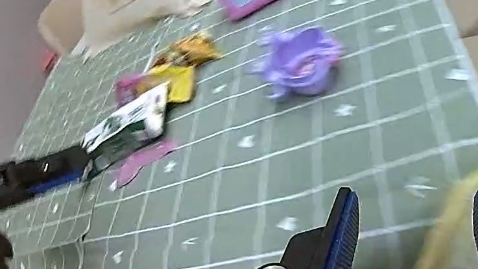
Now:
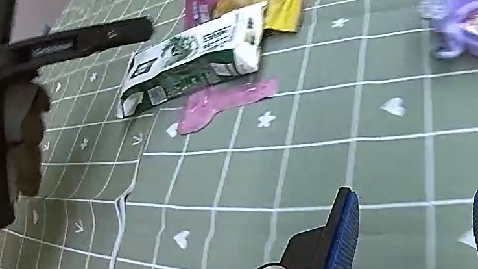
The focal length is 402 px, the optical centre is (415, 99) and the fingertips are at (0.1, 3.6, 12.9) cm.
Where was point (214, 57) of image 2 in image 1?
[133, 127]
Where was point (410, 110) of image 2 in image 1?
[256, 142]
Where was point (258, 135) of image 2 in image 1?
[164, 178]
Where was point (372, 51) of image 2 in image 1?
[238, 105]
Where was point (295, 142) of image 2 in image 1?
[186, 178]
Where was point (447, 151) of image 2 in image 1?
[276, 166]
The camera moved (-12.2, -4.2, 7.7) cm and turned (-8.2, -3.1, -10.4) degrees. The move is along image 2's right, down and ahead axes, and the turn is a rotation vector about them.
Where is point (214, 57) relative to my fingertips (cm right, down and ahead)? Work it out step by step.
In image 1: (133, 127)
Lens distortion: too large to triangulate
Depth ≈ 30.1 cm
Right of the camera ≈ -16.6 cm
Down from the camera ≈ -3.5 cm
From the fingertips = (right, down, depth) - fingertips = (-16.6, -3.5, 30.1) - (0.1, 3.6, 12.9) = (-16.7, -7.1, 17.2) cm
Between the fingers? no
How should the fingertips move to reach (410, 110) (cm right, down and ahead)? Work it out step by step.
In image 1: (256, 142)
Lens distortion: too large to triangulate
Depth ≈ 27.1 cm
Right of the camera = (x - centre x) * depth / focal length = (410 - 415) * 27.1 / 402 = -0.3 cm
Down from the camera = (y - centre y) * depth / focal length = (110 - 99) * 27.1 / 402 = 0.7 cm
From the fingertips = (right, down, depth) - fingertips = (-0.3, 0.7, 27.1) - (0.1, 3.6, 12.9) = (-0.4, -2.9, 14.2) cm
Between the fingers? no
